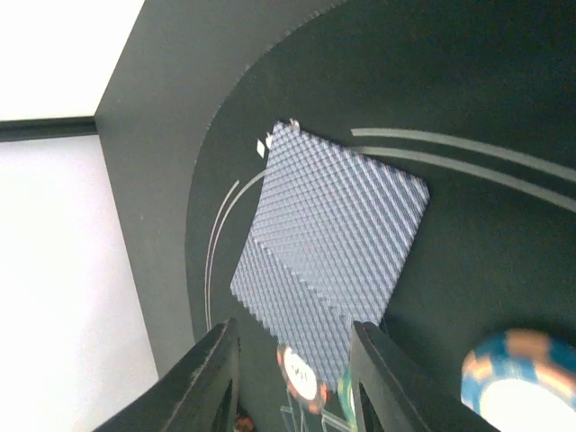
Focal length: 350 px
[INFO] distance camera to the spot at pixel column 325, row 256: 0.159 m.
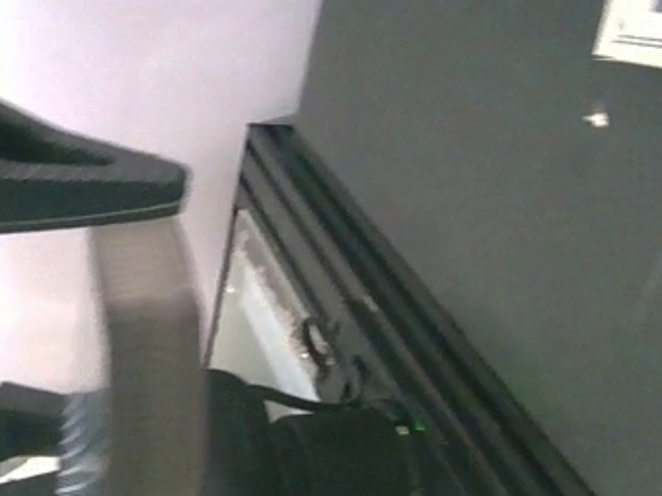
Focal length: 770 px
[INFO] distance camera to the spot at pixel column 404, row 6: 0.396 m.
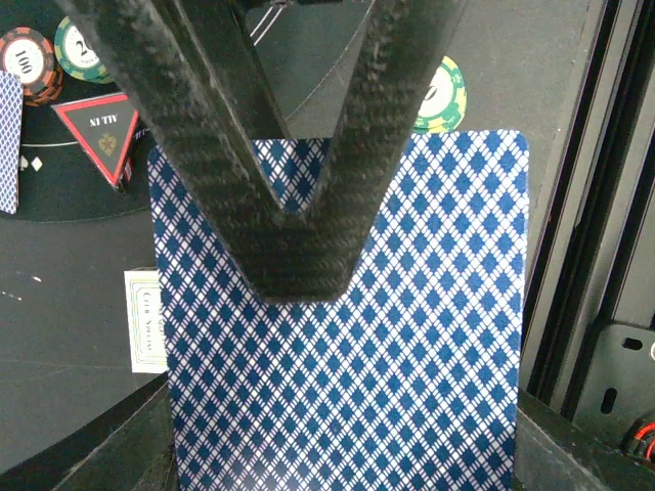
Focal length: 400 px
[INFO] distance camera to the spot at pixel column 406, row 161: 0.065 m.
